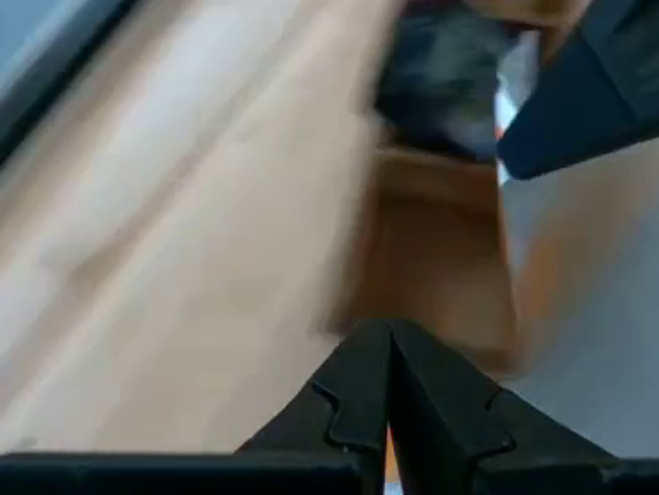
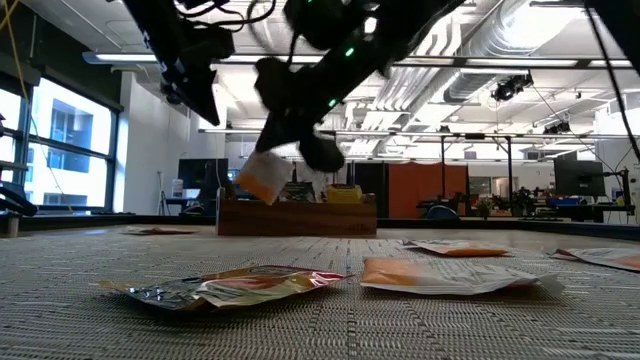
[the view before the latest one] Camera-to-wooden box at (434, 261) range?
27 cm
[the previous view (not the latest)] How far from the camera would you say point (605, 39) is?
13 cm
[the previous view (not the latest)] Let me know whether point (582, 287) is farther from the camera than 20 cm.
yes
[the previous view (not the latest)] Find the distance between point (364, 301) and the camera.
27 cm
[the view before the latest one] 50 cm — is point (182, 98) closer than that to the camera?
yes
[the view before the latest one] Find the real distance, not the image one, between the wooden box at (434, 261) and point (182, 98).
17 cm
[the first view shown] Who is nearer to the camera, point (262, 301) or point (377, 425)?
point (377, 425)
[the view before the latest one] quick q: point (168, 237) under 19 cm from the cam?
no
